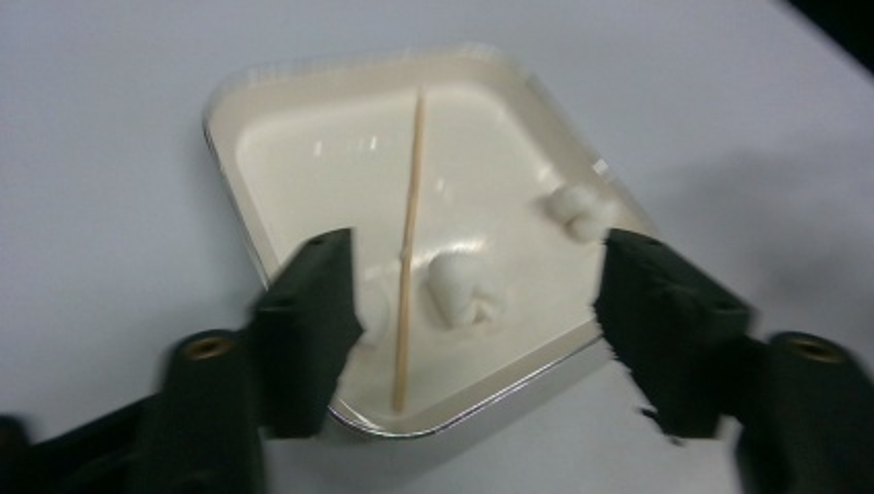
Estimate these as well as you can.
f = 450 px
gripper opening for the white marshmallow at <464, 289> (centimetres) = 2.1
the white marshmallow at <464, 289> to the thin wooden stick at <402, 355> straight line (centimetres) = 3.1
